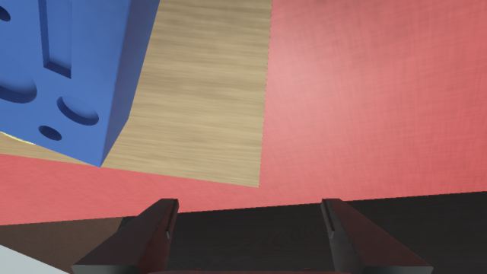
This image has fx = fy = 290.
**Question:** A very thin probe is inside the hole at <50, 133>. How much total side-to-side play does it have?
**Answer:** 1.4 cm

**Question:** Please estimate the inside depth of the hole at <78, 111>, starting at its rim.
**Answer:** 0.5 cm

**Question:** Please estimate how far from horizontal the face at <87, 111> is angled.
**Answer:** 0°

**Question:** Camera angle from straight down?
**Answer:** 50°

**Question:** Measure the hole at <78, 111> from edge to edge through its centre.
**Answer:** 2.2 cm

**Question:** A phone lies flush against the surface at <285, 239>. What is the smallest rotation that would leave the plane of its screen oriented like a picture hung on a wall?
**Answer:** 0°

